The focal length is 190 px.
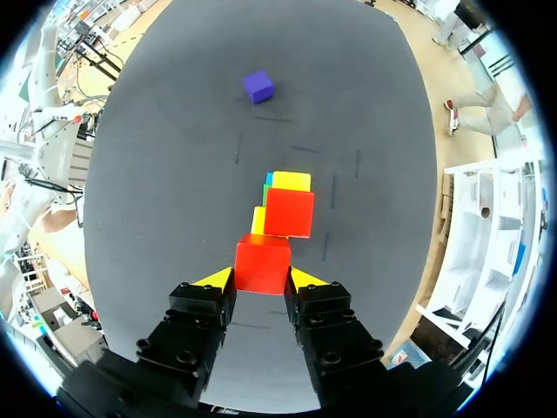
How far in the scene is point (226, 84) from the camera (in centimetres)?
23.3

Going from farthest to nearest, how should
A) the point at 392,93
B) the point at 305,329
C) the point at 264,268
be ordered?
the point at 392,93, the point at 264,268, the point at 305,329

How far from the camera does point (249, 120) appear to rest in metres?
0.233

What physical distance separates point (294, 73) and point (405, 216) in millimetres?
280

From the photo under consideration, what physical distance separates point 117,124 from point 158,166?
15.5cm

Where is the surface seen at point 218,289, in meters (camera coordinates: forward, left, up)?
(0.076, 0.022, -0.040)

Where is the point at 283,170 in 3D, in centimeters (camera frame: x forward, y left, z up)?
(23.2, -2.1, 4.2)

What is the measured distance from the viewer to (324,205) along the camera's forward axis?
0.760 feet

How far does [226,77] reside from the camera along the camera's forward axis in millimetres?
232

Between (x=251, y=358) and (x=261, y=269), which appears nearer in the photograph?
(x=261, y=269)

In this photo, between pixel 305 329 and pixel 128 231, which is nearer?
pixel 305 329

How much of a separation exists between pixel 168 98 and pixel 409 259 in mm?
478

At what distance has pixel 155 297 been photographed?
0.787 feet

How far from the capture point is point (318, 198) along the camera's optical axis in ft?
0.760

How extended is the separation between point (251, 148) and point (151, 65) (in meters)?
0.292

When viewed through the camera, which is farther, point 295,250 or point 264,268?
point 295,250

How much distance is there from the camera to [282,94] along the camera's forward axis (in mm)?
231

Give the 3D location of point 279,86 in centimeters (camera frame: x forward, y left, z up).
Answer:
(23.1, -2.0, 17.1)

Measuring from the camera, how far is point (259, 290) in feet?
0.311

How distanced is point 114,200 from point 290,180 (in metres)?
0.299

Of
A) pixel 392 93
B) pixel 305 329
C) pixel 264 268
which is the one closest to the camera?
pixel 305 329

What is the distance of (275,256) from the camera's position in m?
0.093

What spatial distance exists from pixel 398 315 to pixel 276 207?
33.7cm
